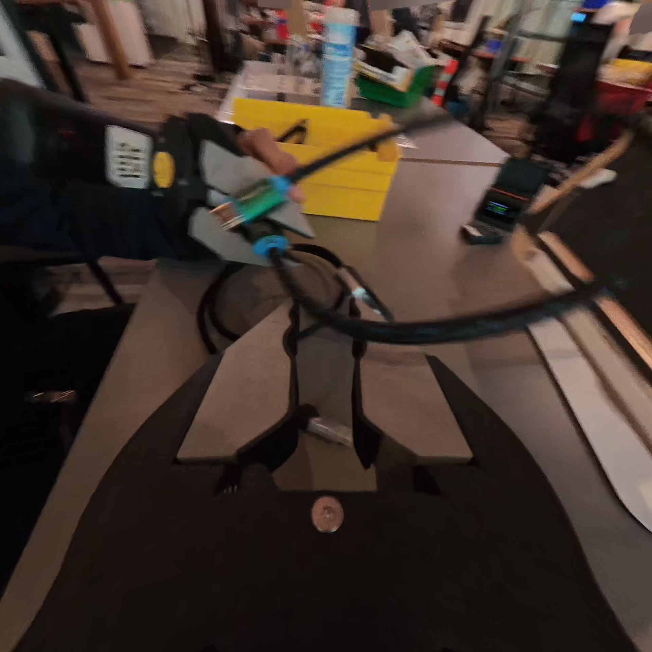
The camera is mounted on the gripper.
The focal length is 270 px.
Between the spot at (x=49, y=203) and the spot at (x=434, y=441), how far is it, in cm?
Approx. 43.6 centimeters.

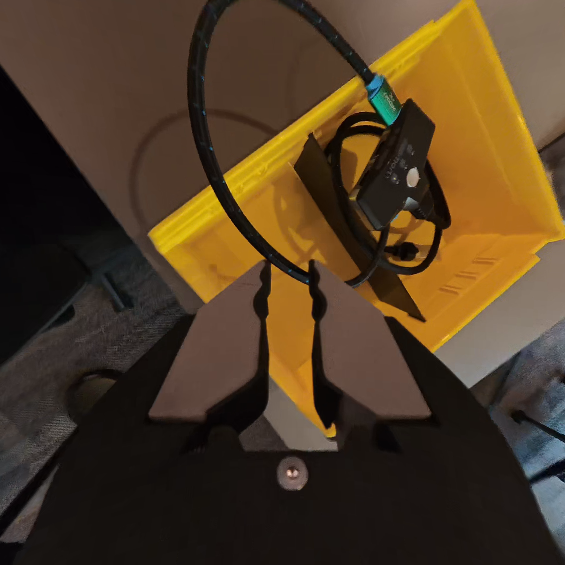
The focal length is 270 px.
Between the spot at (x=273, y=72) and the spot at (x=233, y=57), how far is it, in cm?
Approx. 3.9 centimeters.

